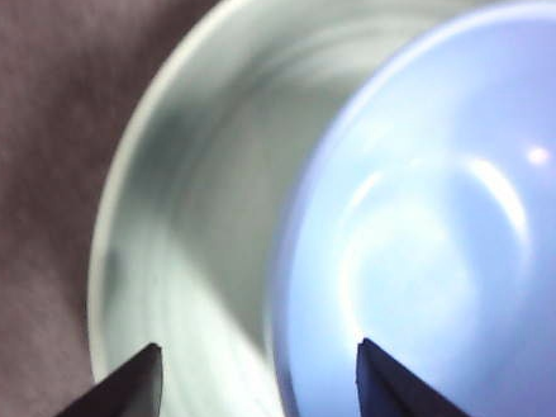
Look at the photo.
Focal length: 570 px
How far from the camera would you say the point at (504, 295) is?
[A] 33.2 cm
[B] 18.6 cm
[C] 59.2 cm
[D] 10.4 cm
[B]
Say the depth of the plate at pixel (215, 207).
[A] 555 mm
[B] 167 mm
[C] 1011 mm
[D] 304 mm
[B]
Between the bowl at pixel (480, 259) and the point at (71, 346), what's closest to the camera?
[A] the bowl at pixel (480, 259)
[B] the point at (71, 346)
[B]
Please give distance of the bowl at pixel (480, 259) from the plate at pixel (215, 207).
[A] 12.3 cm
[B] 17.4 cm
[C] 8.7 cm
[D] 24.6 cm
[C]
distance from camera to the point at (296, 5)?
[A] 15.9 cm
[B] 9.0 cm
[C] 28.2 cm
[A]
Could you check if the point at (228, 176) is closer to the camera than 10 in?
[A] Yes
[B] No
[A]
